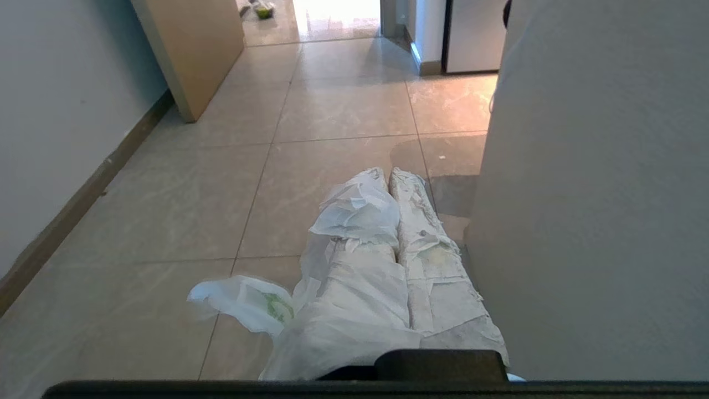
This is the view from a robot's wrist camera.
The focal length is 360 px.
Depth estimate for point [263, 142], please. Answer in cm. 151
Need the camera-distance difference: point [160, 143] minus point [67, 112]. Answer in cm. 35
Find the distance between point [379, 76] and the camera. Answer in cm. 191
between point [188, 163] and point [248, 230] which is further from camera point [188, 163]
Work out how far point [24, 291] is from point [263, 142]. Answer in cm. 90
